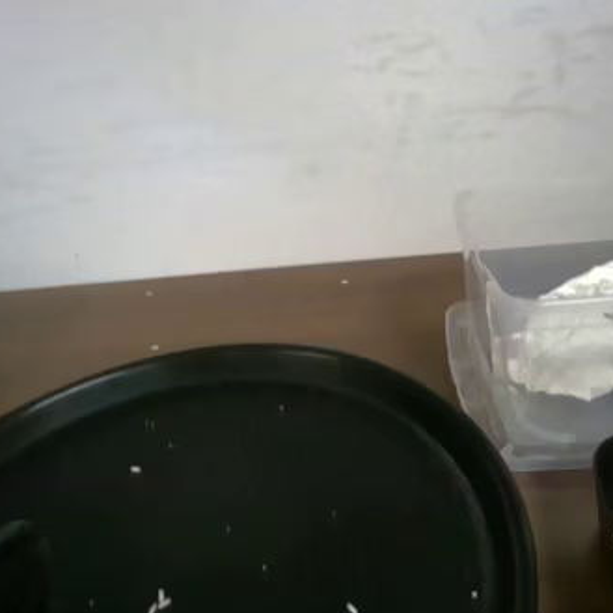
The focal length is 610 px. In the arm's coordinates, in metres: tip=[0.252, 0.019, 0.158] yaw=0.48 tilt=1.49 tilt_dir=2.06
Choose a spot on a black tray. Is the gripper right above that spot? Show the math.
Black tray: at (256, 481)
Spot straight below the gripper: below the picture
Error right in the picture ≈ -0.066 m
Error up in the picture ≈ 0.201 m
Picture right, in the arm's axes = (cos(yaw), sin(yaw)) = (cos(0.48), sin(0.48)) = (0.887, 0.462)
Picture up, in the arm's axes = (-sin(yaw), cos(yaw)) = (-0.462, 0.887)
Move = error right · picture right + error up · picture up = -0.066 · (0.887, 0.462) + 0.201 · (-0.462, 0.887) = (-0.151, 0.148) m
New position = tip + move = (0.252, 0.019) + (-0.151, 0.148) = (0.101, 0.167) m
Length of the move = √((-0.151)² + 0.148²) = 0.211 m
Lined up (within 0.02 m)? 0.211 ≥ 0.02, so no
